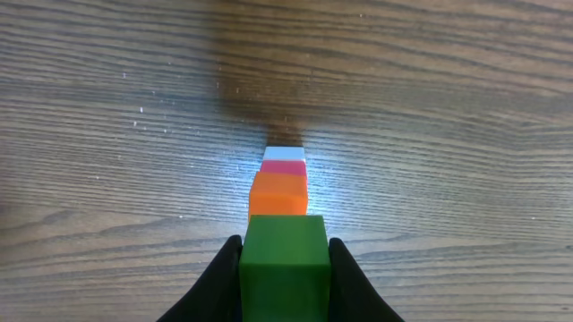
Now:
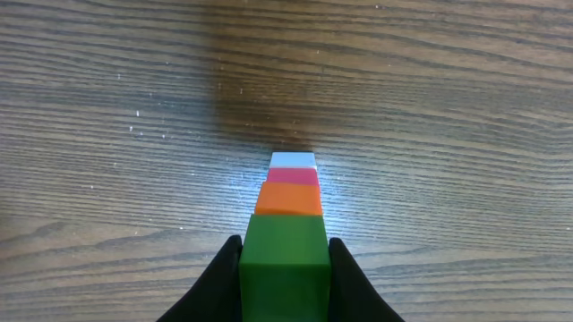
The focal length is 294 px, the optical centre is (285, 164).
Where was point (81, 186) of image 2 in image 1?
[88, 177]
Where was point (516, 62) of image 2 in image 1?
[485, 67]
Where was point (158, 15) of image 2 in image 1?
[161, 20]
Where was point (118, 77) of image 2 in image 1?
[124, 76]
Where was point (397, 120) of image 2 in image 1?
[380, 118]
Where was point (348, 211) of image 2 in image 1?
[335, 201]
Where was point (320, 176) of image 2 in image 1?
[309, 169]
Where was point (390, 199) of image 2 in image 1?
[374, 191]
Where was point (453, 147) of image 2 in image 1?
[430, 143]
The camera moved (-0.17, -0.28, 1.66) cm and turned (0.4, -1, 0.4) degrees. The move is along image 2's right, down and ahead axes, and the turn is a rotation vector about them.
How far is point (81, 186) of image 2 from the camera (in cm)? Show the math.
Match in image 1: (88, 177)
Lens distortion: small
Without the rotation = (88, 177) rotated by (-0.4, 1, -0.4) degrees = (95, 180)
Disparity in x = 95 − 81 = 14 px
Pixels from centre = 95 − 285 = -190 px
Depth = (focal length × move right − pixels from centre × move ahead) ÷ disparity = (294 × (-0.17) − (-190) × 1.66) ÷ 14 = (-49.98 − (-315.4)) ÷ 14 = 265.42 ÷ 14 = 19.0 cm
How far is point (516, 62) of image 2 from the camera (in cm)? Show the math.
Match in image 1: (485, 67)
Lens distortion: small
Without the rotation = (485, 67) rotated by (-0.4, 1, -0.4) degrees = (491, 67)
Disparity in x = 491 − 516 = -25 px
Pixels from centre = 491 − 285 = 206 px
Depth = (focal length × move right − pixels from centre × move ahead) ÷ disparity = (294 × (-0.17) − 206 × 1.66) ÷ (-25) = (-49.98 − 341.96) ÷ (-25) = -391.94 ÷ (-25) = 15.7 cm
